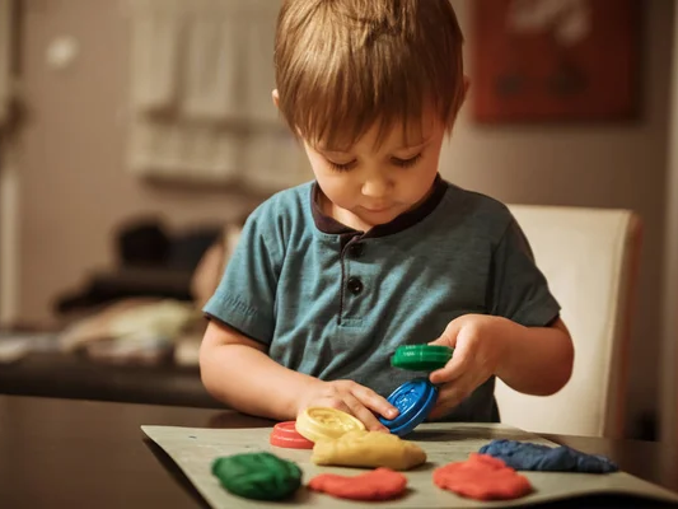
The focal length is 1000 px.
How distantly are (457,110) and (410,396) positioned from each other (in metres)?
0.24

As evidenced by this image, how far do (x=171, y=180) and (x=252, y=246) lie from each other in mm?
3828

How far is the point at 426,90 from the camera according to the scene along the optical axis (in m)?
0.79

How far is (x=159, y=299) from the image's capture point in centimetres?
336

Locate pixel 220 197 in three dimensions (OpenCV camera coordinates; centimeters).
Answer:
(-55, -26, 468)

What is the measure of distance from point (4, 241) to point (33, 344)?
81.3 inches

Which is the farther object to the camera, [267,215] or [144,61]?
[144,61]

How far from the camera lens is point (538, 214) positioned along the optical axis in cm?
132

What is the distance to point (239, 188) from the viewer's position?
467 centimetres

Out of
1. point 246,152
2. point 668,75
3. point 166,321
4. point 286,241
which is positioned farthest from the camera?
point 246,152

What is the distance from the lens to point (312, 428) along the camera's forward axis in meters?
0.73

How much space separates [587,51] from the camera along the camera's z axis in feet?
13.0

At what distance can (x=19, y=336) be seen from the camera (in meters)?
3.07

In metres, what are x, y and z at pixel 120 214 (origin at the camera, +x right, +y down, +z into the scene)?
(-1.02, -0.19, 4.70)

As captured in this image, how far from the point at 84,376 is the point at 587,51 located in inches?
96.9

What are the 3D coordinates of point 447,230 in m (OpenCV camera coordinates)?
(0.10, -0.02, 0.91)

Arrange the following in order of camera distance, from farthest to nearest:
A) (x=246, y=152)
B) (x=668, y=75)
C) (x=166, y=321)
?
1. (x=246, y=152)
2. (x=668, y=75)
3. (x=166, y=321)

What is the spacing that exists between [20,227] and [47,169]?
303mm

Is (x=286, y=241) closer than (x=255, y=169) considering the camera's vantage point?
Yes

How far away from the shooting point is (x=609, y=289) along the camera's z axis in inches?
49.8

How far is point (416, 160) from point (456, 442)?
23 centimetres

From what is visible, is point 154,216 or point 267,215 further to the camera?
point 154,216

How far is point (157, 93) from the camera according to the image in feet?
14.9
